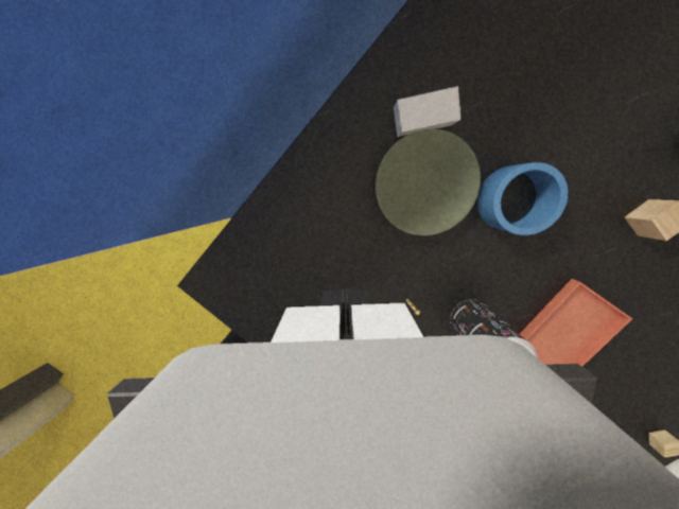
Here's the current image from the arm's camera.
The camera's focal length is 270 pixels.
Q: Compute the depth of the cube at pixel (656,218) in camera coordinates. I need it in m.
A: 0.359 meters.
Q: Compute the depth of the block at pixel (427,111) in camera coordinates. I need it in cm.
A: 34.2 centimeters.
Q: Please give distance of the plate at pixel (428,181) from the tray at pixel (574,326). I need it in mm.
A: 343 millimeters.
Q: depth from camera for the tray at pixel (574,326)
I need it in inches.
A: 17.3 inches.
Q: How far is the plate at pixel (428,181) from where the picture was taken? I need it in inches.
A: 15.5 inches.
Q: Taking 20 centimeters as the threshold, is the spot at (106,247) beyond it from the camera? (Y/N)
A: Y.
